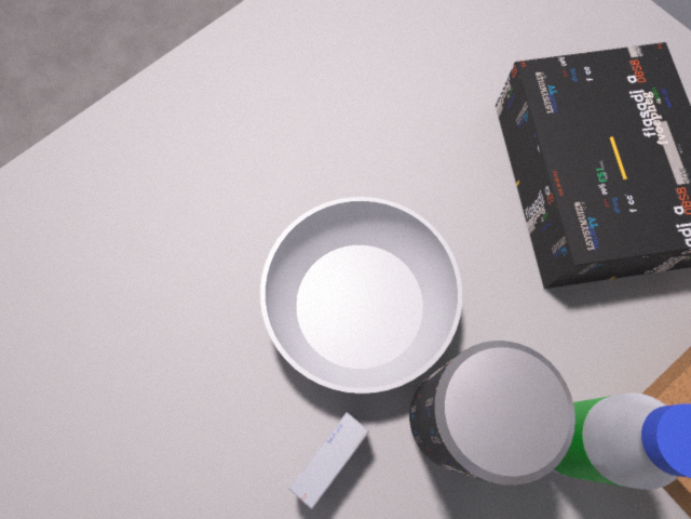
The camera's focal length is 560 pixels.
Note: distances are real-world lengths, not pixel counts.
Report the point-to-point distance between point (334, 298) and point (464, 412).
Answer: 16 cm
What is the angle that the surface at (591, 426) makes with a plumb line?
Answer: 1 degree
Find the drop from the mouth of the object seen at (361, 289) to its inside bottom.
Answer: 4 cm
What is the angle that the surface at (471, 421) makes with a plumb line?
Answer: 90 degrees
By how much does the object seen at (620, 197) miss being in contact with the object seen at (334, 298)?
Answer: 7 cm
